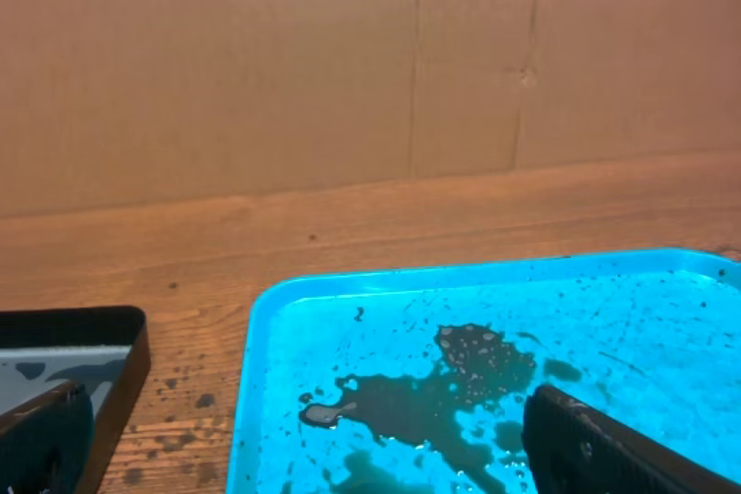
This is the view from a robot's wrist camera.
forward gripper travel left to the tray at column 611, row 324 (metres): 0.206
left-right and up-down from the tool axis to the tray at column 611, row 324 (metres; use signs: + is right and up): 0.230, -0.127
